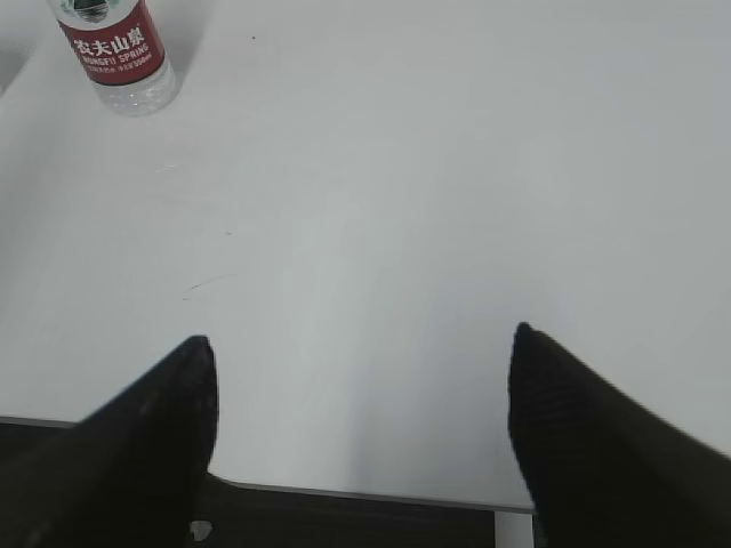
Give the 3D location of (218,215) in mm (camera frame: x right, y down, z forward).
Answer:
(-109, -28, 409)

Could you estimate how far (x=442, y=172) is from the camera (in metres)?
0.425

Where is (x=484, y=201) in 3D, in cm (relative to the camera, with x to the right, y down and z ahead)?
(8.5, -3.8, 41.0)

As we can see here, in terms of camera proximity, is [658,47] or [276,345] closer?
[276,345]

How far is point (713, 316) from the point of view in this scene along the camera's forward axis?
0.356 m

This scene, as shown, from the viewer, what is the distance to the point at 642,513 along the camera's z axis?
6.9 centimetres

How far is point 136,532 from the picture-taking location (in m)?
0.081

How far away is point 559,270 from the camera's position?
0.378 m

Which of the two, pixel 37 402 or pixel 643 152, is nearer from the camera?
pixel 37 402

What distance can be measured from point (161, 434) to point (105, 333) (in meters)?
0.303

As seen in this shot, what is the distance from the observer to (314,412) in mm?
330

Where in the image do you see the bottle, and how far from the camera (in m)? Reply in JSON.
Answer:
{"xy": [118, 55], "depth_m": 0.417}

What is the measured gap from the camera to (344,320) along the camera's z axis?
361 mm

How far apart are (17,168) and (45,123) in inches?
1.89

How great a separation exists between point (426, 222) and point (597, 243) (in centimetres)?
11.8

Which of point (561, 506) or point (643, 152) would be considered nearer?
point (561, 506)

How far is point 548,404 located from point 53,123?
483 millimetres

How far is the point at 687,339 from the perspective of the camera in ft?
1.145
